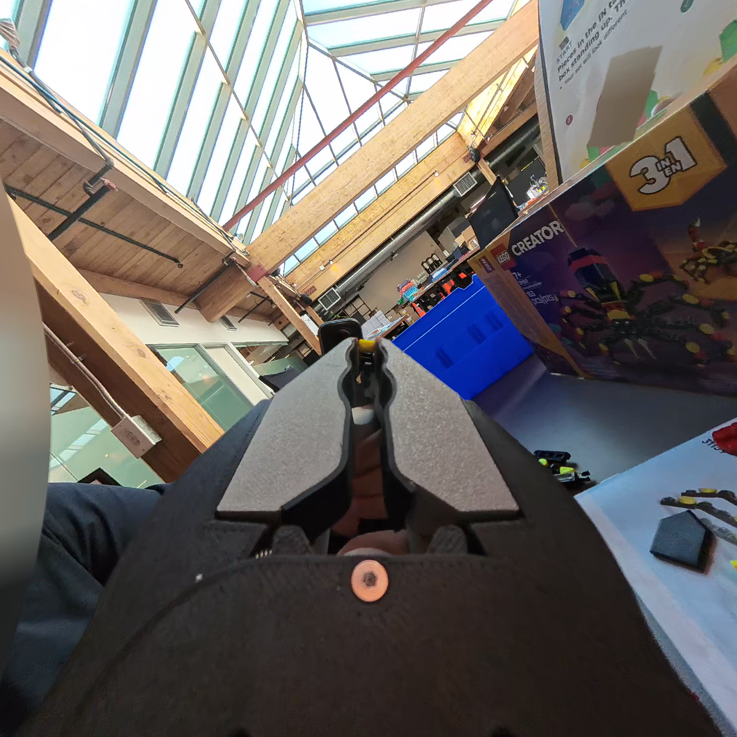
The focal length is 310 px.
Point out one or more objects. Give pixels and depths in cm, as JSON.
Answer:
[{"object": "blue bin", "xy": [466, 343], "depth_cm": 36.3}]

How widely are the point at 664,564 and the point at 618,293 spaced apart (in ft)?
0.437

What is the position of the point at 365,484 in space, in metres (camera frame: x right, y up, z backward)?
(-0.002, -0.085, -0.226)

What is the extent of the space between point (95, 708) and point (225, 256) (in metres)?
5.437

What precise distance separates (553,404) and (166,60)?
516.2 cm

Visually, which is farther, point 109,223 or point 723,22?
point 109,223

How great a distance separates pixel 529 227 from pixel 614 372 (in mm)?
123

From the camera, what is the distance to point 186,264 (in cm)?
442.2

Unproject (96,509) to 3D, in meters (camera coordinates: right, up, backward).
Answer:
(-0.286, -0.148, -0.325)

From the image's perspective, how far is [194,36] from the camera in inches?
137.81

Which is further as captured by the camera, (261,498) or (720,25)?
(720,25)

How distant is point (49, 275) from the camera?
94.2cm

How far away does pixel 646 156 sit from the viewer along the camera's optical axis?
121 mm

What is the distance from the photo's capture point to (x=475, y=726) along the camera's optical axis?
0.121 feet

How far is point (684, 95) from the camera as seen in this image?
0.410ft

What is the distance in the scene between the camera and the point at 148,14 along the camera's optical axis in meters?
2.982

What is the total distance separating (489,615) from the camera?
0.046 m
